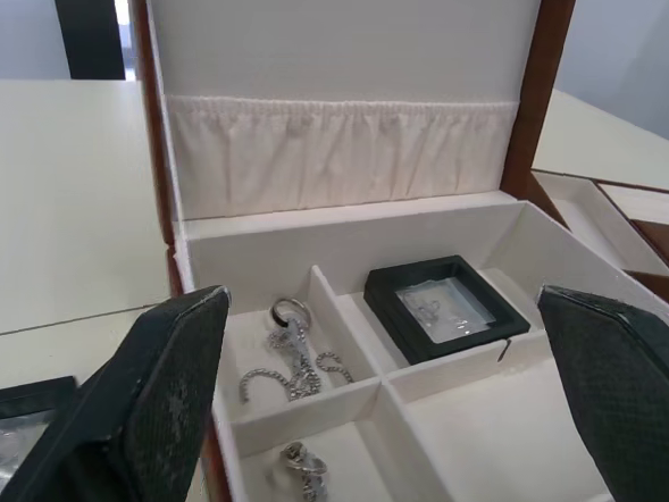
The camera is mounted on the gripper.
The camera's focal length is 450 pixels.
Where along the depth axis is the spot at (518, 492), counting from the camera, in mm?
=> ~178 mm
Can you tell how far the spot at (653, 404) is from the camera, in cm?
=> ~6.4 cm
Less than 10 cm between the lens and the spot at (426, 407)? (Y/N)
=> N
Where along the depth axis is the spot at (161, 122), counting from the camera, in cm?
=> ~19.4 cm
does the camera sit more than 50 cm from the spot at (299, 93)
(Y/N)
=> N
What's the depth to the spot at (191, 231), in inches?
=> ~8.5 in
